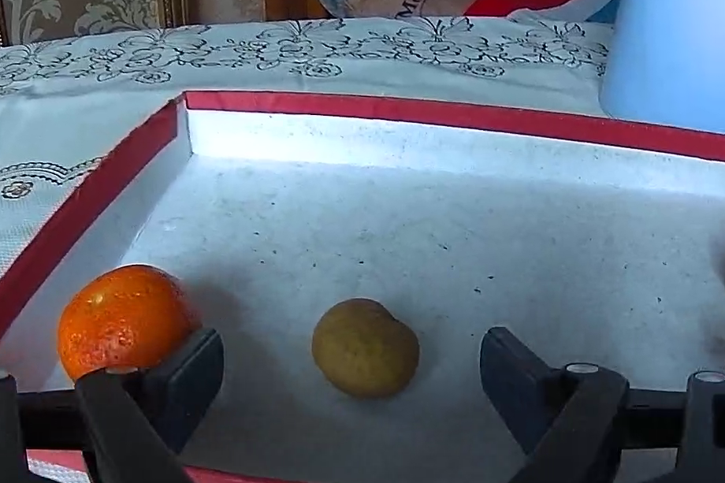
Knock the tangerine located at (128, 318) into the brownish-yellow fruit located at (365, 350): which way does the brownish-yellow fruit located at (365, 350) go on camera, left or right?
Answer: right
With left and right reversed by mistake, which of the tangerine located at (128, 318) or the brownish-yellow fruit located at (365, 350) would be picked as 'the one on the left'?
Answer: the brownish-yellow fruit
